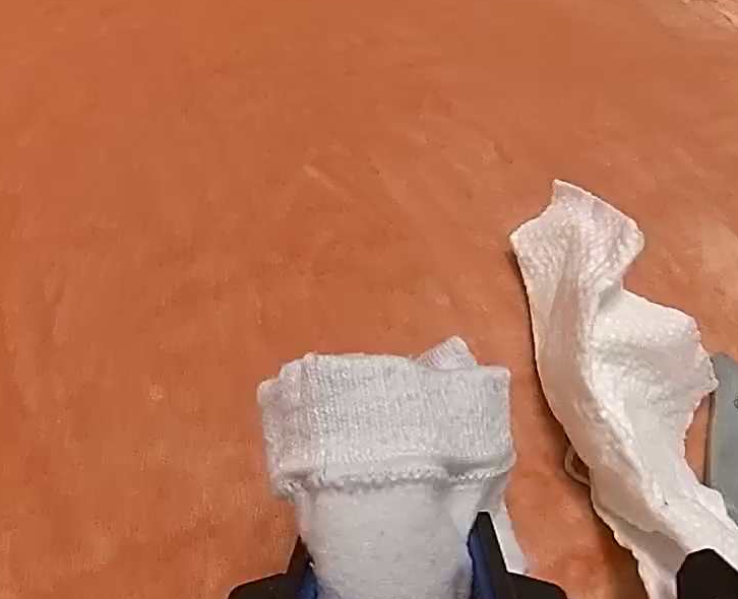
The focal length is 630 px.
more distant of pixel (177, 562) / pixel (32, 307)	pixel (32, 307)
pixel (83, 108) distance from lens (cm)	24
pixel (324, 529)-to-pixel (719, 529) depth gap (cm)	6
